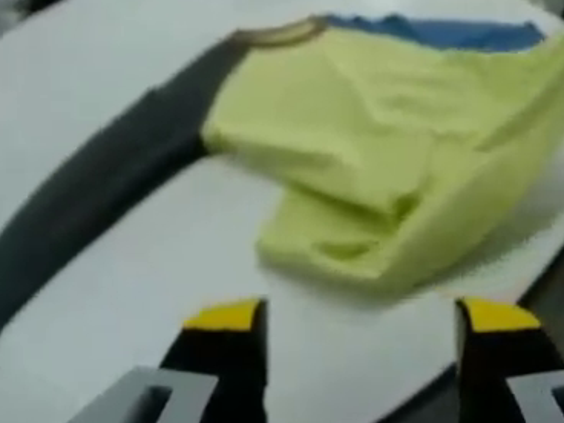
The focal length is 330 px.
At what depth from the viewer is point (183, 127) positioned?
0.294 meters

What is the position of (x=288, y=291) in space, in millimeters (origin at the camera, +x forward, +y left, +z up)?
(204, -3, -51)

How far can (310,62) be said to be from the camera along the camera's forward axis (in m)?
0.348

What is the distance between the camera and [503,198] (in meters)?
0.186

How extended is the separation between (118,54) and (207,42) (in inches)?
5.86

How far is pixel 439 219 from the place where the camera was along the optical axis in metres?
0.185

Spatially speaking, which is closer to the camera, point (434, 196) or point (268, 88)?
point (434, 196)

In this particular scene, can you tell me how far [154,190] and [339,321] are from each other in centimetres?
17.6

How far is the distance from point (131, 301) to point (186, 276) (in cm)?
4.6

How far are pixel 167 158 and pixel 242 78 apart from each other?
12.9 cm

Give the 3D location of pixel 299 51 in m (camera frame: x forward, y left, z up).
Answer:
(0.364, -0.015, 0.193)

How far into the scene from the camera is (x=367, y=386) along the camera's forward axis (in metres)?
0.165

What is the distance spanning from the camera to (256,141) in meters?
0.258

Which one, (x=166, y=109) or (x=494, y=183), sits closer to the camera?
(x=494, y=183)

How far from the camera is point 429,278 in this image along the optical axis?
19.6 centimetres

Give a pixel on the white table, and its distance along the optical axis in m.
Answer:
(86, 97), 0.352 m

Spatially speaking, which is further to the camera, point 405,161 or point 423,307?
point 405,161

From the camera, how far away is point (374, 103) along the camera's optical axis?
29.5cm
